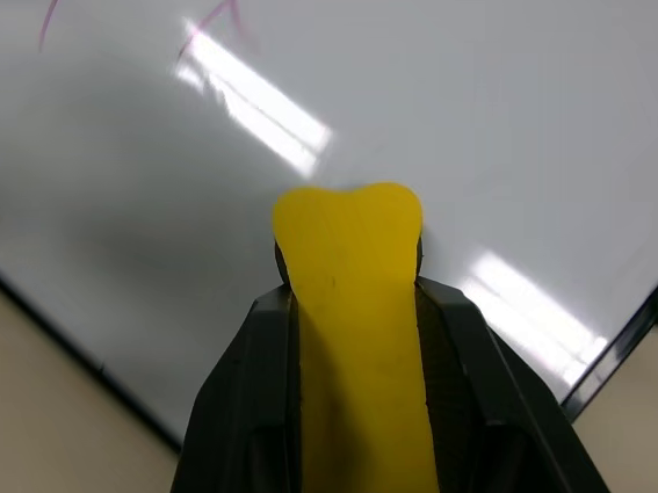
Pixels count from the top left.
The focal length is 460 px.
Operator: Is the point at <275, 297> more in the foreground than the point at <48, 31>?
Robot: yes
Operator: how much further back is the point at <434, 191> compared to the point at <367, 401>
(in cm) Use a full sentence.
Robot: The distance from the camera to the point at <434, 191> exceeds that to the point at <367, 401> by 4.1 cm.
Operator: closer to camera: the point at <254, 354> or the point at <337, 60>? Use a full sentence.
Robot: For the point at <254, 354> versus the point at <337, 60>, closer to the camera is the point at <254, 354>.
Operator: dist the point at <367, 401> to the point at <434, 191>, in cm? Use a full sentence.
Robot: Between the point at <367, 401> and the point at <434, 191>, the distance is 6.4 cm.
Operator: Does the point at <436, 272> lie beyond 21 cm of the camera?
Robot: no
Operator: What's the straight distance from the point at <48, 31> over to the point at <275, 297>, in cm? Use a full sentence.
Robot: The direct distance between the point at <48, 31> and the point at <275, 297> works out to 11.8 cm.
